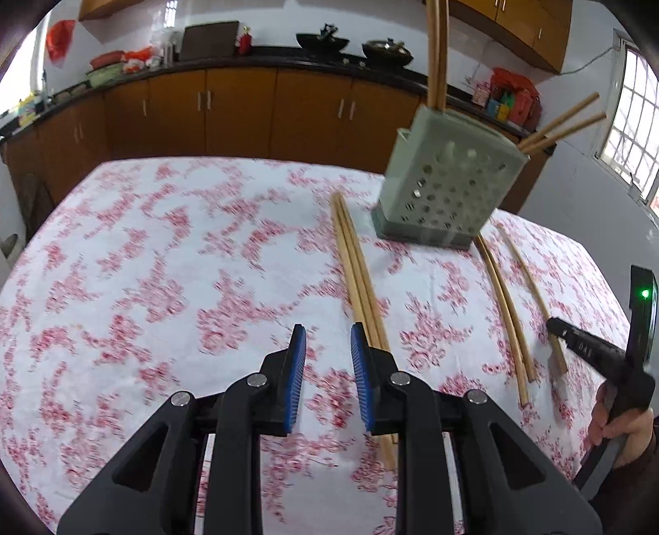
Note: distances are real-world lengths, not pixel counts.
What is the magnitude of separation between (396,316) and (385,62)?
1.546 metres

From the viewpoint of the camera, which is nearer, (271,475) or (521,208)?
(271,475)

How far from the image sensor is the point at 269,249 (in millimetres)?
222

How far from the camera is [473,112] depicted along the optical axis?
1.101m

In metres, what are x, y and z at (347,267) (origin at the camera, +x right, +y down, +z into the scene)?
(0.016, 0.000, 0.218)

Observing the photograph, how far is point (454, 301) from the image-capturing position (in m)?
0.218

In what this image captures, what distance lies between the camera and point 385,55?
3.411 ft

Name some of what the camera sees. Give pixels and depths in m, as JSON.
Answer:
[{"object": "table", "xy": [144, 255], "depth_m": 0.187}, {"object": "pale green perforated holder", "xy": [445, 193], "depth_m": 0.221}]

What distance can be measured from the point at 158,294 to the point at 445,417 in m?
0.199

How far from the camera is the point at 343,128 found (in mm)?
1209

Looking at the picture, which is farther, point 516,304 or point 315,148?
point 315,148

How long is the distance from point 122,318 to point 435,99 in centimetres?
29.0

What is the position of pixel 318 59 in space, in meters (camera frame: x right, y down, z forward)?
(-0.054, -1.142, 1.051)

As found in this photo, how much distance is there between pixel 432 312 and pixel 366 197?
0.173 metres

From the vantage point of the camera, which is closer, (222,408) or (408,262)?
(222,408)

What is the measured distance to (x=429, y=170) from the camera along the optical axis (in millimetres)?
203

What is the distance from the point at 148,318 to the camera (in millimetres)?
150

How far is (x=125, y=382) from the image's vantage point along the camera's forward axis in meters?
0.114
